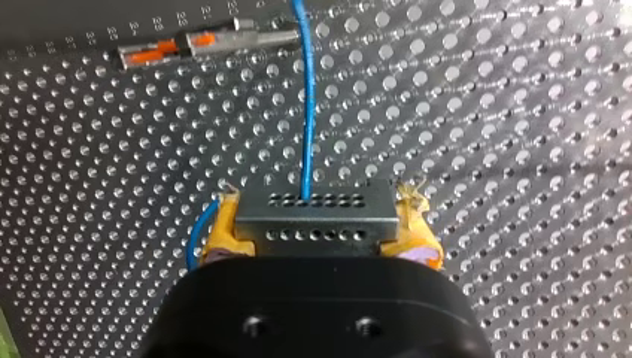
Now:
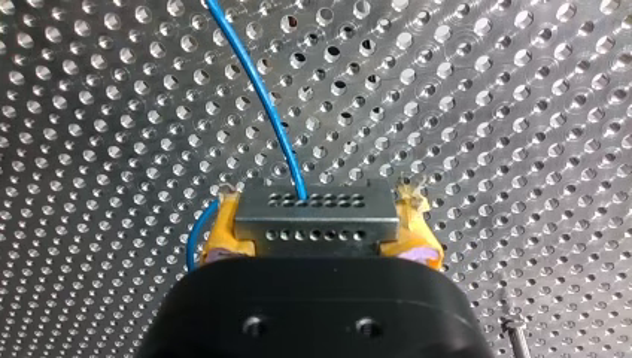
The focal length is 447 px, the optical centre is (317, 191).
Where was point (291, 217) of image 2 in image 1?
moved
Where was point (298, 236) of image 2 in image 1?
moved
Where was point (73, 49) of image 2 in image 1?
hidden
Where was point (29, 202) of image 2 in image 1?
out of view
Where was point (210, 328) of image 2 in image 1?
on the gripper
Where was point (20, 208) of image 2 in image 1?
out of view
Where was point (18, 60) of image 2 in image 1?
hidden
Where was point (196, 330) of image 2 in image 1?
on the gripper
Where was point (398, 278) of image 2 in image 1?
on the gripper
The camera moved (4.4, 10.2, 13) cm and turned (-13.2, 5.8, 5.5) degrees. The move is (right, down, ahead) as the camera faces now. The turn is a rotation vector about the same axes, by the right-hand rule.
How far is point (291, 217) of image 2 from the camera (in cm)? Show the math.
Same point in image 1: it moved, so can't triangulate
Depth by eye ~ 12.5 cm
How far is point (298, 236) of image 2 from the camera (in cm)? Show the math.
Same point in image 1: it moved, so can't triangulate
Depth by eye ~ 12.9 cm
